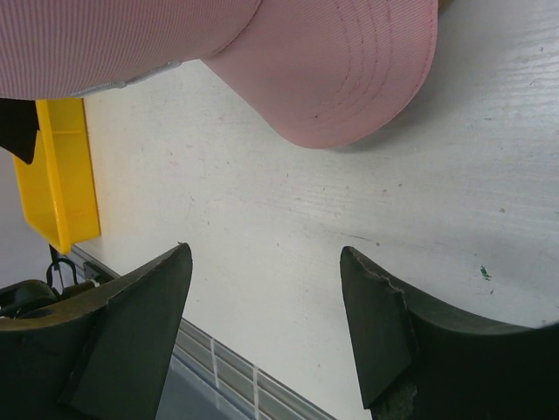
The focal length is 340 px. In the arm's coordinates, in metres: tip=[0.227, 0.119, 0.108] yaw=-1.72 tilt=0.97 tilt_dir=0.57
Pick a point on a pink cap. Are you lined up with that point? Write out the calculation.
Pink cap: pixel (328, 69)
Spot straight below the gripper: (374, 218)
Offset right in the picture ≈ 0.014 m (measured parallel to the ground, though from here the point appears left of the landing spot)
Offset up in the picture ≈ 0.077 m
Picture right, in the arm's axes = (cos(yaw), sin(yaw)) = (cos(-1.72), sin(-1.72)) = (-0.149, -0.989)
Picture up, in the arm's axes = (-sin(yaw), cos(yaw)) = (0.989, -0.149)
Move = offset right × picture right + offset up × picture up = 0.014 × (-0.149, -0.989) + 0.077 × (0.989, -0.149) = (0.074, -0.025) m
Target = tip + move = (0.227, 0.119) + (0.074, -0.025) = (0.301, 0.094) m
Distance to move = √(0.074² + (-0.025)²) = 0.078 m
Lined up (within 0.02 m)? 0.078 ≥ 0.02, so no
